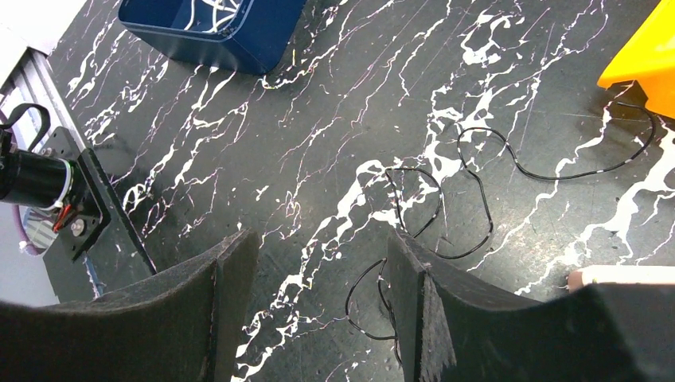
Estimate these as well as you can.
Find: distance between gripper tips and the blue tray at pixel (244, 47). 0.213 meters.
